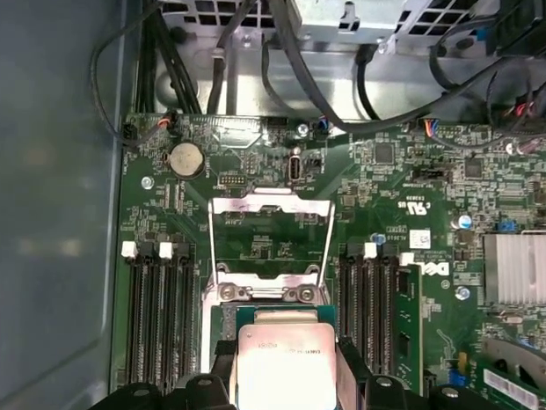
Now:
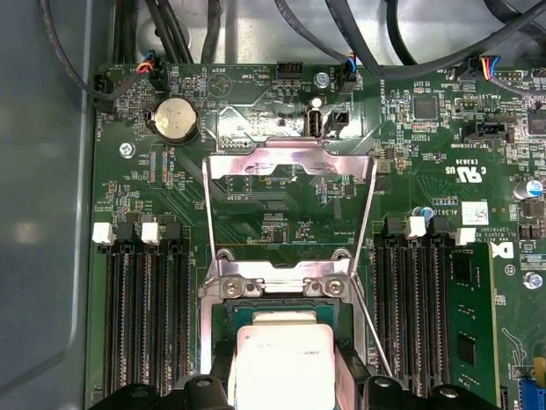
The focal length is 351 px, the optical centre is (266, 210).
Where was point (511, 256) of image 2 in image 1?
[446, 273]
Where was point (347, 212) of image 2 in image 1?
[319, 236]
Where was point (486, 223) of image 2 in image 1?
[428, 247]
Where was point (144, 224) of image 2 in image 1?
[161, 244]
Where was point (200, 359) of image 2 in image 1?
[200, 347]
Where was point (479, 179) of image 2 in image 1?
[424, 212]
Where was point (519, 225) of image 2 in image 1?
[454, 249]
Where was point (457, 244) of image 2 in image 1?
[400, 264]
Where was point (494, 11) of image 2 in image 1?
[439, 81]
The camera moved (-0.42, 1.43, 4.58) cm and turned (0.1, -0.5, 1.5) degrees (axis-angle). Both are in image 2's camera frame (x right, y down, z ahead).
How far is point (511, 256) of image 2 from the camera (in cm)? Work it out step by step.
In image 1: (446, 273)
Lens distortion: small
Without the rotation = (446, 273) rotated by (-0.1, 0.5, -1.5) degrees = (452, 269)
Shift in x = 452 - 511 = -59 px
Pixels from centre = 452 - 266 = 186 px
Depth = (focal length · move right - pixels from centre · move ahead) / shift = (351 · (-0.42) - 186 · 4.58) / (-59) = (-147.42 - 851.88) / (-59) = -999.3 / (-59) = 16.9 cm
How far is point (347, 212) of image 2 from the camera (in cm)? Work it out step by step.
In image 1: (319, 236)
Lens distortion: small
Without the rotation = (319, 236) rotated by (-0.1, 0.5, -1.5) degrees = (323, 235)
Shift in x = 323 - 347 = -24 px
Pixels from centre = 323 - 266 = 57 px
Depth = (focal length · move right - pixels from centre · move ahead) / shift = (351 · (-0.42) - 57 · 4.58) / (-24) = (-147.42 - 261.06) / (-24) = -408.48 / (-24) = 17.0 cm
